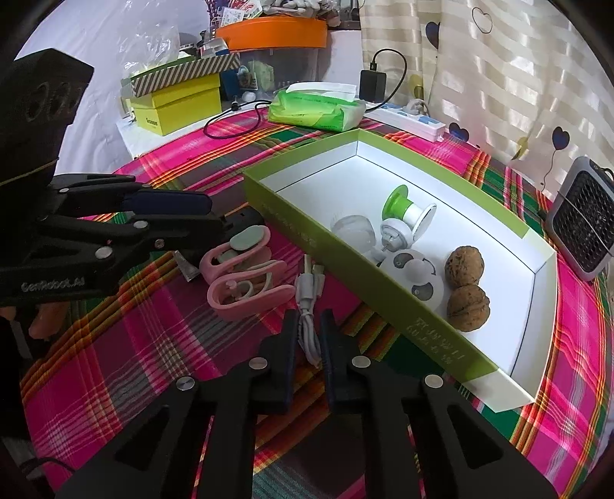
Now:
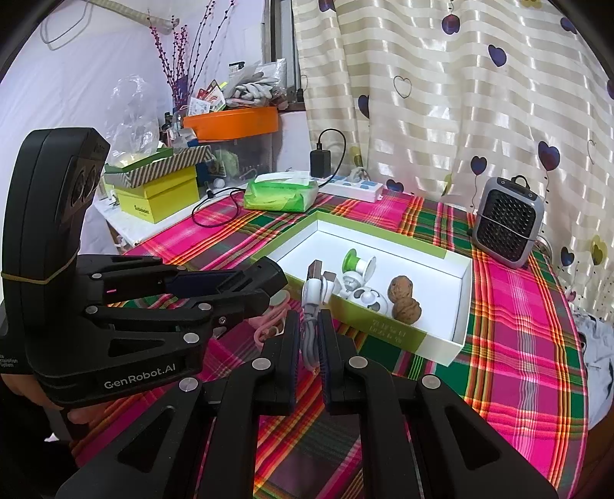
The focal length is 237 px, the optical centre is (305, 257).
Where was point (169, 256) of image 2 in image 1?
[160, 171]
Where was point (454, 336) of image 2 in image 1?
[515, 365]
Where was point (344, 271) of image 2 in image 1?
[385, 217]
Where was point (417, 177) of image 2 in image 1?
[487, 128]
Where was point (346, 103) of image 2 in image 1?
[411, 25]
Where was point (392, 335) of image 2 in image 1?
[440, 350]
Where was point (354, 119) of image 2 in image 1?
[418, 44]
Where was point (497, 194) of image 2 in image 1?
[587, 178]
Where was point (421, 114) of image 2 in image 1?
[501, 58]
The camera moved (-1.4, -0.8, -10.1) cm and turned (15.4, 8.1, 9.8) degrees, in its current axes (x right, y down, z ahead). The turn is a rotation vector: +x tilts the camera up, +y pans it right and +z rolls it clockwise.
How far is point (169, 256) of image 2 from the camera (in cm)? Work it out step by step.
In image 1: (160, 171)
Lens distortion: too large to triangulate
Depth ~ 33.7 cm
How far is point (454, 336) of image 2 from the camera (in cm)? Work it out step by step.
In image 1: (515, 365)
Lens distortion: too large to triangulate
Depth ~ 19.9 cm
